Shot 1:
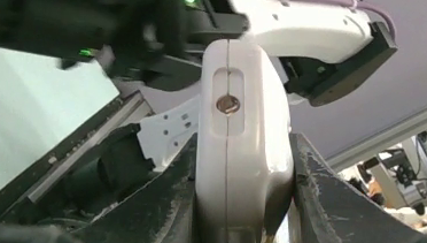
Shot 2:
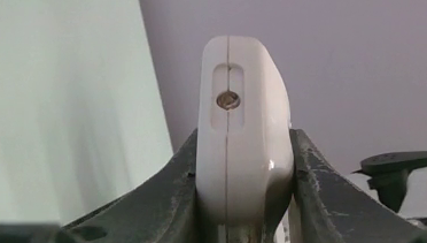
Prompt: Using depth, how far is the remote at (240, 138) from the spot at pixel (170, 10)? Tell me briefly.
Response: 79 cm

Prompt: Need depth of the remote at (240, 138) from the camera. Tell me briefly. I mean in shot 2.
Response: Looks like 10 cm.

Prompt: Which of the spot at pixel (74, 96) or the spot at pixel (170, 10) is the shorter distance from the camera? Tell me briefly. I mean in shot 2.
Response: The spot at pixel (74, 96), it seems.

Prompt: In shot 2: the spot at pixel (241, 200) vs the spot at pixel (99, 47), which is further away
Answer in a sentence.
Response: The spot at pixel (99, 47) is farther.

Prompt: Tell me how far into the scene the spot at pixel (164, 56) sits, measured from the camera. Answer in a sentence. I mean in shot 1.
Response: It's 28 cm away.

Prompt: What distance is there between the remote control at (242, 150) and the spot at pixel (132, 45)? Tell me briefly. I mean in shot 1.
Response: About 19 cm.

